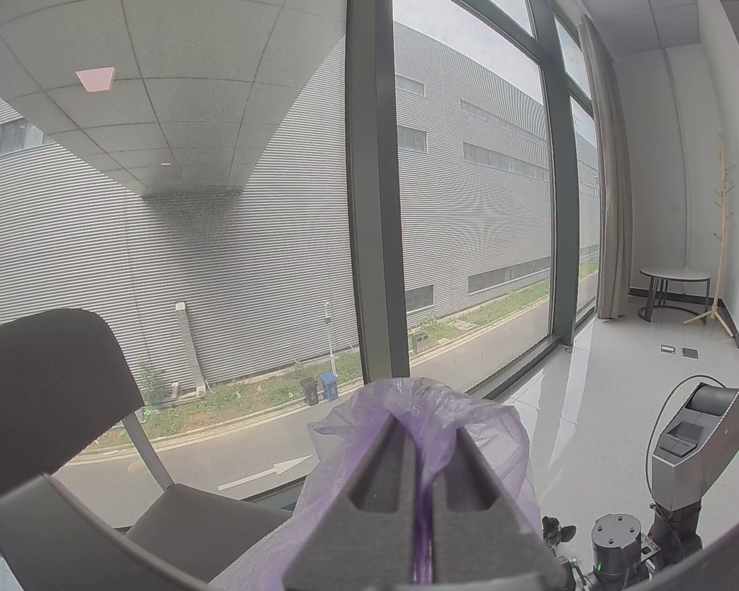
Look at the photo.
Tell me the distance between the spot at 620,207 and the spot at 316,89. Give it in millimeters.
About 2504mm.
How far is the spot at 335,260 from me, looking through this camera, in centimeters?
It's 83cm away.
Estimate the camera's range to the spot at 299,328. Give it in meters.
It's 0.81m away.
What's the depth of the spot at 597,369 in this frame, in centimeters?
It's 128cm away.
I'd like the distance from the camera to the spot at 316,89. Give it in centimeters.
It's 68cm away.
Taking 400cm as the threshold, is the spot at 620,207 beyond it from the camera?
no
